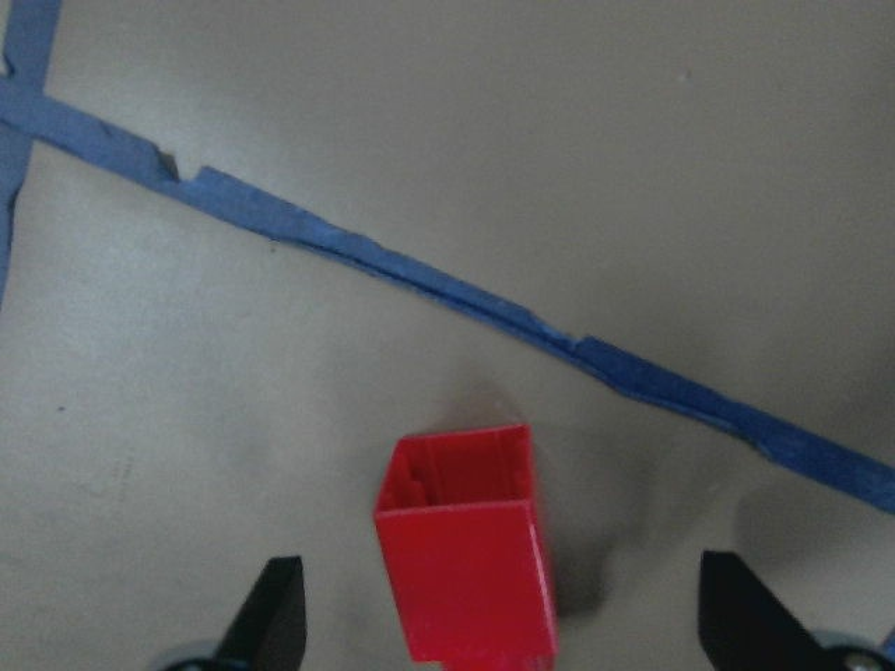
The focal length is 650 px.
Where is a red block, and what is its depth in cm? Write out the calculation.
Position in the image: (462, 538)
Opposite edges: (386, 567), (542, 543)
Apparent span = √((542 - 386)² + (567 - 543)²) = 158 px
Real span ≈ 3.1 cm
Distance from the camera = focal length × real span / apparent span = 650 × 3.1 / 158 = 12.8 cm
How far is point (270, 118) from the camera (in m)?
0.13
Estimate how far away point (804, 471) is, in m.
0.14
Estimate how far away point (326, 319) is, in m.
0.14
